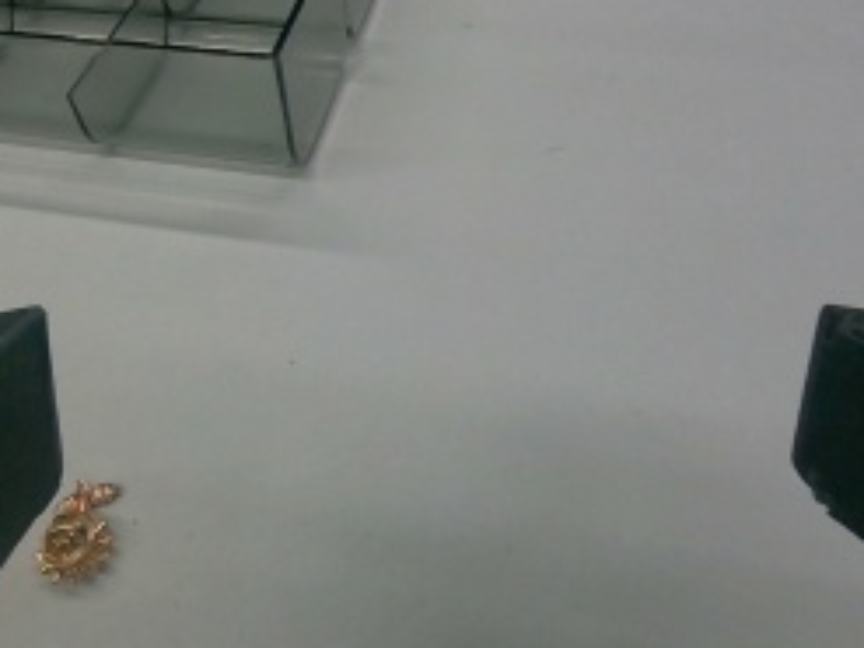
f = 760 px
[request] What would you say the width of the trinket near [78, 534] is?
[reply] 14 mm.
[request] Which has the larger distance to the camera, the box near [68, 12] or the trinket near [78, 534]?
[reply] The box.
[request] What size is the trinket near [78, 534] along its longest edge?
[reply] 20 mm.
